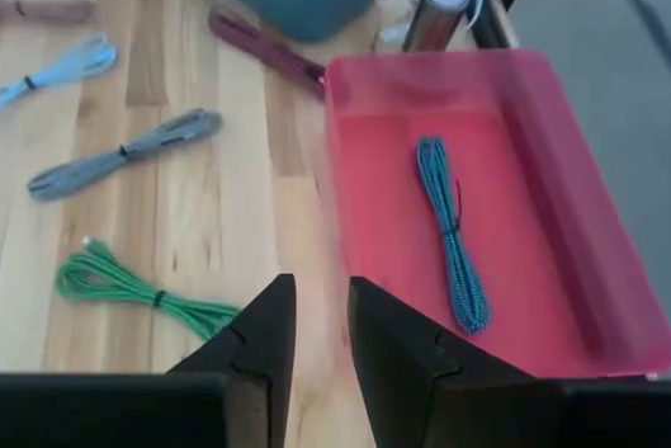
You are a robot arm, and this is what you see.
Query: Left or right: where is the pink bin at column 587, row 207 relative to the jaws?
Result: Right.
Query: The pink bin at column 587, row 207: how far in front of the fingers, along the direction the hand points, in cm?
Result: 18.7 centimeters.
